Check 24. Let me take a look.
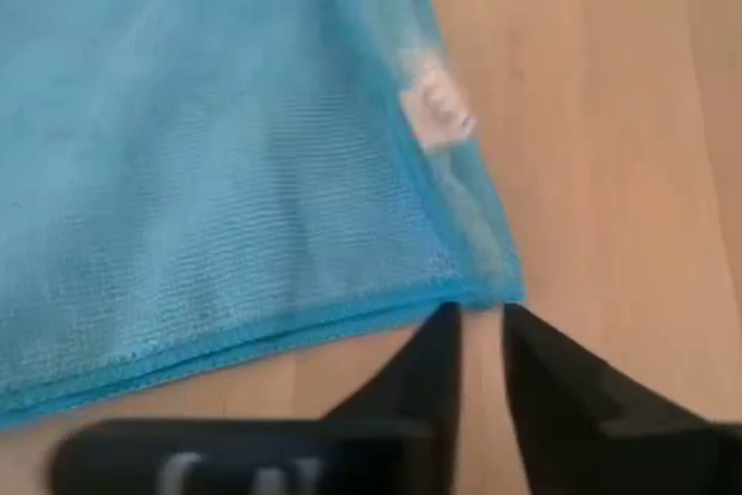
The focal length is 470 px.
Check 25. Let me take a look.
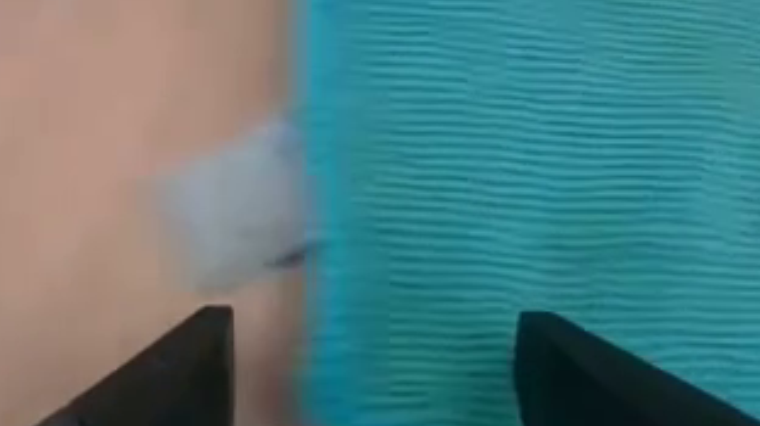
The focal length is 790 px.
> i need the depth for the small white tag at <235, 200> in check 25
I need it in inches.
approx. 4.6 inches
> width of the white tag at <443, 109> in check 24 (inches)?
approx. 0.9 inches
